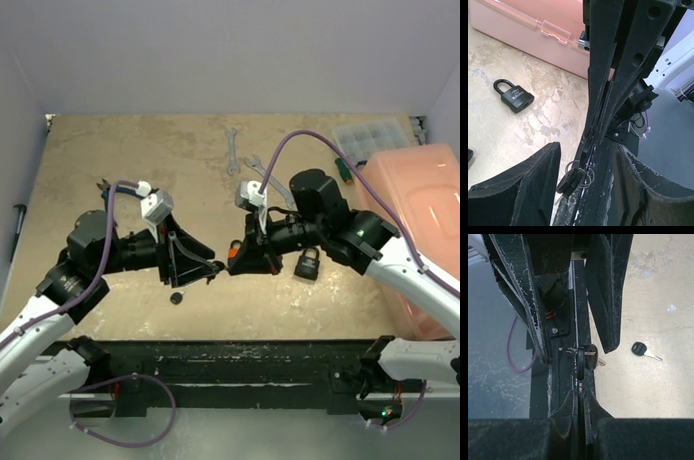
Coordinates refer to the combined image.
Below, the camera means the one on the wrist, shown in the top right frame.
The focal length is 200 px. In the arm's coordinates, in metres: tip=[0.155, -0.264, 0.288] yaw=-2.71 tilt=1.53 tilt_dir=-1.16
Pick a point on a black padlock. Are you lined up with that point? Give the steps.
Black padlock: pixel (514, 96)
Going straight down, the gripper lands at: (519, 220)
Offset right in the image ~ -0.071 m
Offset up in the image ~ 0.233 m
Image right, in the arm's axes = (cos(yaw), sin(yaw)) = (cos(-2.71), sin(-2.71)) = (-0.908, -0.418)
Image up, in the arm's axes = (-sin(yaw), cos(yaw)) = (0.418, -0.908)
Move = offset right * image right + offset up * image up = -0.071 * (-0.908, -0.418) + 0.233 * (0.418, -0.908) = (0.162, -0.182) m
Goal = tip + move = (0.155, -0.264) + (0.162, -0.182) = (0.317, -0.446) m
Length of the move = sqrt(0.162**2 + (-0.182)**2) = 0.244 m
Lined up (within 0.02 m)? 0.244 >= 0.02, so no
